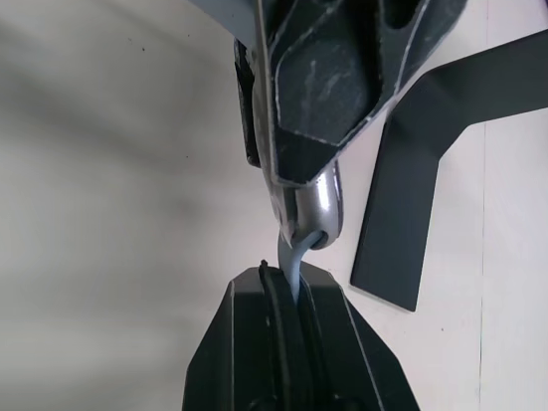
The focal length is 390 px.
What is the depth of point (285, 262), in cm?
7.5
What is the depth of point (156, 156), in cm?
12.8
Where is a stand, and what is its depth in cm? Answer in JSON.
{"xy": [434, 145], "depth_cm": 22.8}
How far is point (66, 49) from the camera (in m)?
0.113
